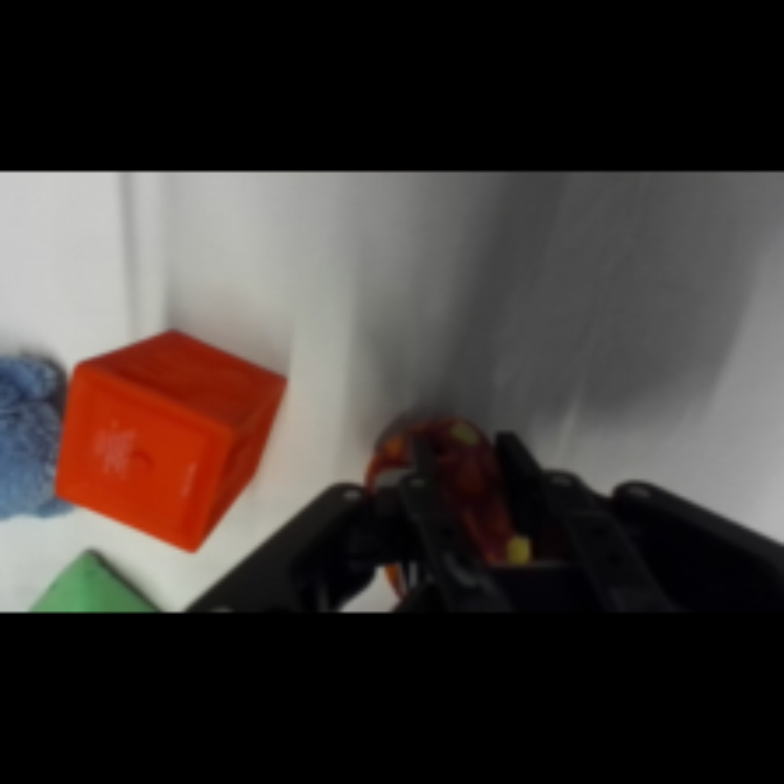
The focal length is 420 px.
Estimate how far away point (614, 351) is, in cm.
15.9
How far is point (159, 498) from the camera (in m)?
0.147
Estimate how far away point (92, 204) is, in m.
0.167
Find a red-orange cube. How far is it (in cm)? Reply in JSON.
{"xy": [166, 439], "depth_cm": 13.9}
